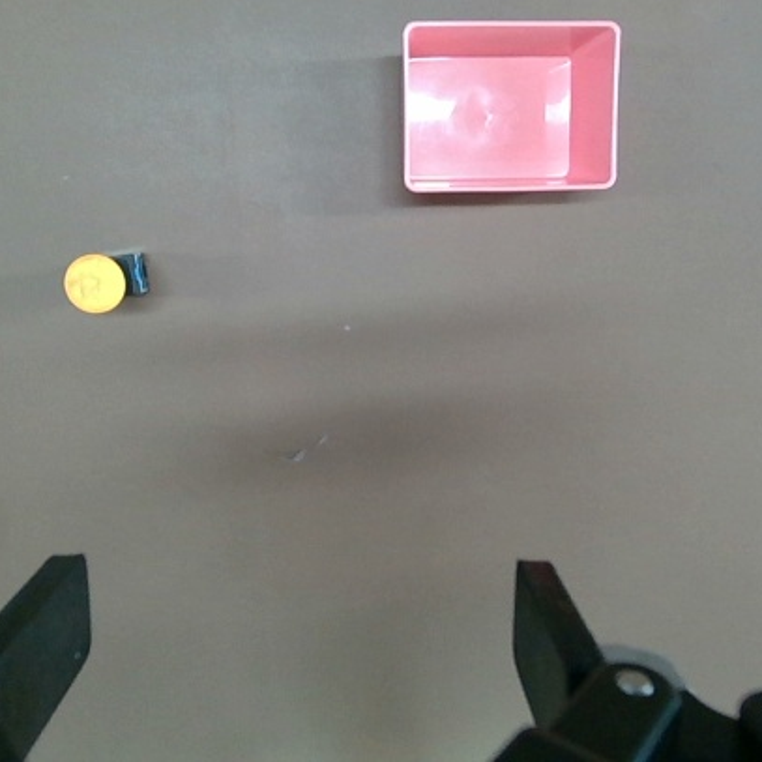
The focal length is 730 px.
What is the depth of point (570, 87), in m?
0.544
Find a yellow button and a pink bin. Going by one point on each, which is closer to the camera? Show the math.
Yellow button: at (96, 285), depth ~ 46.9 cm
Pink bin: at (512, 102), depth ~ 54.4 cm
Depths: 46.9 < 54.4
Answer: yellow button
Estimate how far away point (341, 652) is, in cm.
60.6
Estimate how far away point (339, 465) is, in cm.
58.0
